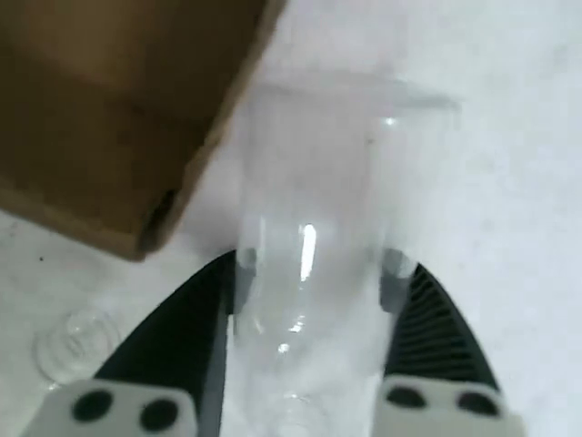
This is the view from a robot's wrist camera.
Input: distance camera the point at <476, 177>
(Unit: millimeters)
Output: 123 millimeters
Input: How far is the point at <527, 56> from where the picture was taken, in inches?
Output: 4.3 inches
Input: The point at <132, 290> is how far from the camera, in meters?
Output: 0.131 meters
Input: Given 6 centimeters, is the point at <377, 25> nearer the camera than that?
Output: no
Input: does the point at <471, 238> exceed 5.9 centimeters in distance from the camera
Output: yes
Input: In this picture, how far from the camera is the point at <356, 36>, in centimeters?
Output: 10.8 centimeters
